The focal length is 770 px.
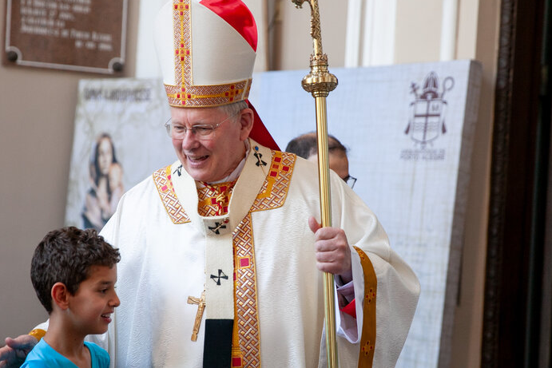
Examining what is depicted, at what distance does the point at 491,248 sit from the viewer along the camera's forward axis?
353cm

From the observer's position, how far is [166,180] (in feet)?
8.46

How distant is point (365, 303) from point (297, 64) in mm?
2744

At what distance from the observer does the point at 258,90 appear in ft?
13.5

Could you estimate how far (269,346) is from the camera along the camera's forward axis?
2352 millimetres

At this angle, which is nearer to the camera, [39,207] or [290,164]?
[290,164]

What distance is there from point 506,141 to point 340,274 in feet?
5.07

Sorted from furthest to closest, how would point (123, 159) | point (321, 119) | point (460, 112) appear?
point (123, 159) > point (460, 112) > point (321, 119)

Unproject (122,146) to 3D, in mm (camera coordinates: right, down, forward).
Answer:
(-953, -233, 4787)

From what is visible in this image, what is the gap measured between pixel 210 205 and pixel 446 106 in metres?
1.36

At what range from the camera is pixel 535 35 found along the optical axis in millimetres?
3621

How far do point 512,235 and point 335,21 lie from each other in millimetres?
1672

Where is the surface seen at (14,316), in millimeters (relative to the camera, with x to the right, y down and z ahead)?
(-1630, 827, 4768)

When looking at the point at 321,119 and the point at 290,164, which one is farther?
the point at 290,164

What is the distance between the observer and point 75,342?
6.86ft

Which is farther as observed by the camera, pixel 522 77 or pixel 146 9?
pixel 146 9

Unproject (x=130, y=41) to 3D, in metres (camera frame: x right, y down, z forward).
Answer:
(-0.96, -0.94, 5.11)

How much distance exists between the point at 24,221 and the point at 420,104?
8.80ft

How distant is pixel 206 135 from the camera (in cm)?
238

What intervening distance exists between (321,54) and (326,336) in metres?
0.80

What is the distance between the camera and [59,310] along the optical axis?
2067 millimetres

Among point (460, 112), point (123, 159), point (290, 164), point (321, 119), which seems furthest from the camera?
point (123, 159)

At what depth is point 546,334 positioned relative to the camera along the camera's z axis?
3.62 m
